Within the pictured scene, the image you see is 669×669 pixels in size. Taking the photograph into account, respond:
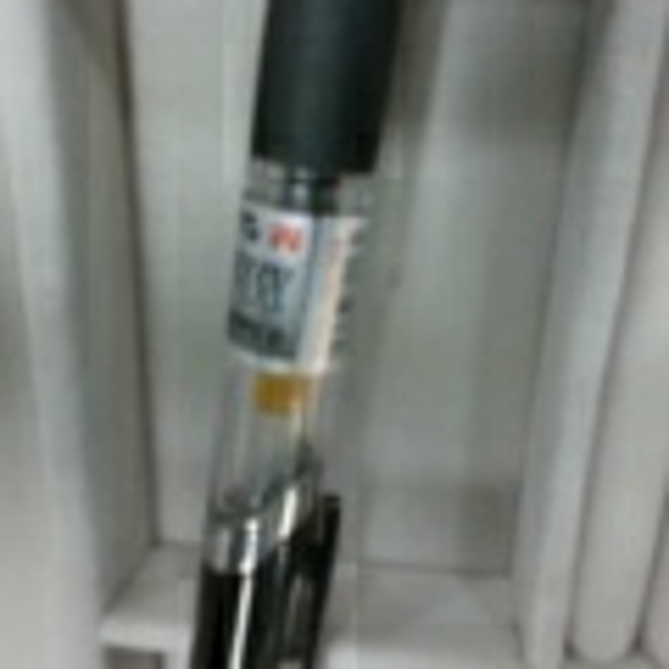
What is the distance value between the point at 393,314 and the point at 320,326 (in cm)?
2.6

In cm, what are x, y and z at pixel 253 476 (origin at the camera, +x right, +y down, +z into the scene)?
(-1.1, 1.2, 8.6)

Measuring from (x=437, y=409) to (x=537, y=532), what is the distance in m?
0.020

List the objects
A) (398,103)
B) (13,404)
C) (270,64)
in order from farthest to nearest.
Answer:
(13,404)
(398,103)
(270,64)

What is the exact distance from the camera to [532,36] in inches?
3.60

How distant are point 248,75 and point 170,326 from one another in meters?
0.033

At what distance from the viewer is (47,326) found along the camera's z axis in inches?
3.59

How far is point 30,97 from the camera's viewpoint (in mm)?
86

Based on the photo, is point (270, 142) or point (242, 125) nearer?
point (270, 142)

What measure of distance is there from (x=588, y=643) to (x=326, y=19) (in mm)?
76

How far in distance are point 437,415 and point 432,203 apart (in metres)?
0.027

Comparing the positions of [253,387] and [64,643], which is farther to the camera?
[64,643]

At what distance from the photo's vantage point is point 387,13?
7.3cm

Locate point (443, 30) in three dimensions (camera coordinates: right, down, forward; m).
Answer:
(0.009, -0.036, 0.092)

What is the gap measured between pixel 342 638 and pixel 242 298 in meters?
0.049

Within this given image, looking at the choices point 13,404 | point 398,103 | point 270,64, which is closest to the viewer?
point 270,64

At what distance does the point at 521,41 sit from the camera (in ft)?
0.301

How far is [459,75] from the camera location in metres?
0.094

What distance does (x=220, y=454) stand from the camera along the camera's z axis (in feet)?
0.289

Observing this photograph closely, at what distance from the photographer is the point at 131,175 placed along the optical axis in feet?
0.333

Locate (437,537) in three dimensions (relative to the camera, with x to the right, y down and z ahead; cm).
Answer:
(1.0, 2.4, 11.6)

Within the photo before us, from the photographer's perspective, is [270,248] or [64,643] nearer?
[270,248]

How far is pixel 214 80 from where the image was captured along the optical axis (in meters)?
0.097
